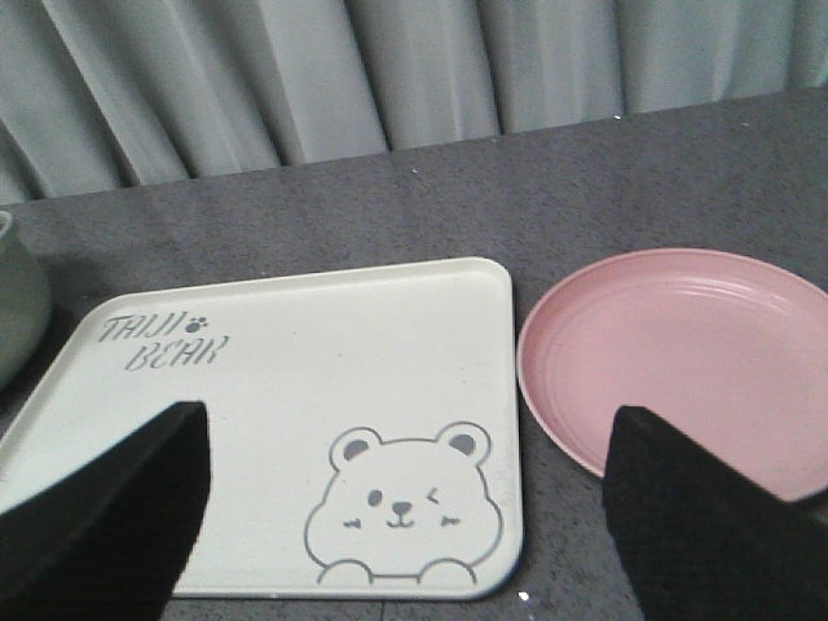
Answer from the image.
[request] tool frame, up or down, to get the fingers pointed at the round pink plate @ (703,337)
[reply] down
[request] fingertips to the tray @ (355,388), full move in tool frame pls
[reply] 0.038 meters to the left / 0.160 meters down / 0.302 meters forward
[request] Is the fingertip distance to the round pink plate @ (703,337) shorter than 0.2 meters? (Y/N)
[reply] N
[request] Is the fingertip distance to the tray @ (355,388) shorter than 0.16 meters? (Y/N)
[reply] N
